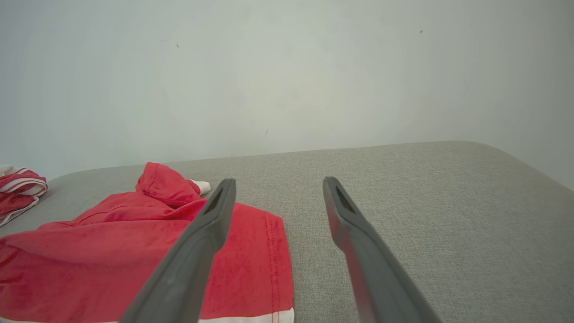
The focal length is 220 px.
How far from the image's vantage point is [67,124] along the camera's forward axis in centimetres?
68.7

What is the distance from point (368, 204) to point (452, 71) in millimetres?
463

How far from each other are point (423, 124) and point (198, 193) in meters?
0.566

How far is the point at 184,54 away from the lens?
553mm

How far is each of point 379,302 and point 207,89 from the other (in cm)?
64.2

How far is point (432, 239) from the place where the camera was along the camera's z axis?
222 mm

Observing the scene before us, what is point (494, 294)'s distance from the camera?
0.169m

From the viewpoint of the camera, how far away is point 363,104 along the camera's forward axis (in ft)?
1.845

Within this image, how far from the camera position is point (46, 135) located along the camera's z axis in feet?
2.360

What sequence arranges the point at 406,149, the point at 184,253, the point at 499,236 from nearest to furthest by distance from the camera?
the point at 184,253 < the point at 499,236 < the point at 406,149

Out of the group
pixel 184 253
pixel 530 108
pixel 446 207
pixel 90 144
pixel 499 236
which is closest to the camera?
pixel 184 253

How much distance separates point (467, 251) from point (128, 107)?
2.712 feet

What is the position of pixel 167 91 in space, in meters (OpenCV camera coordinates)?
(-0.333, -0.243, 0.601)

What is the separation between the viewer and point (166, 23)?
1.720 feet

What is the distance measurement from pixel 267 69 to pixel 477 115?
1.785 feet

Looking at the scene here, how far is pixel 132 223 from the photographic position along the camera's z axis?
219 millimetres

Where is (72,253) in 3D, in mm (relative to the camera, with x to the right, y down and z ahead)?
(-202, 70, 197)

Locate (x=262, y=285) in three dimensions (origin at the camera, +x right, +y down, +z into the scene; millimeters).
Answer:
(-22, 93, 191)

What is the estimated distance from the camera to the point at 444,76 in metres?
0.511

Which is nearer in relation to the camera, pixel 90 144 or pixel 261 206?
pixel 261 206

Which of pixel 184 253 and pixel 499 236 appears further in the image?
pixel 499 236

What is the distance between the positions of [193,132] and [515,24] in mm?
830
